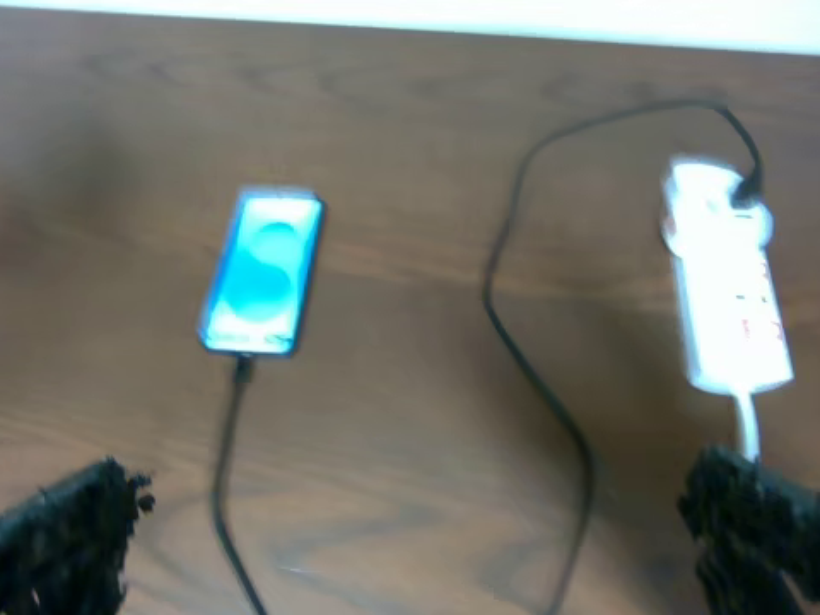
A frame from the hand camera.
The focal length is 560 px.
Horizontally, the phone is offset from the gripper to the left.
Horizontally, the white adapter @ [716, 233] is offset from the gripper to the right.
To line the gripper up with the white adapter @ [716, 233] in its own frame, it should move 9 in right and 2 in down.
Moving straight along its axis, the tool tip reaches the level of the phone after 13 in.
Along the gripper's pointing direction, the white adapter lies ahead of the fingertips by 13 in.
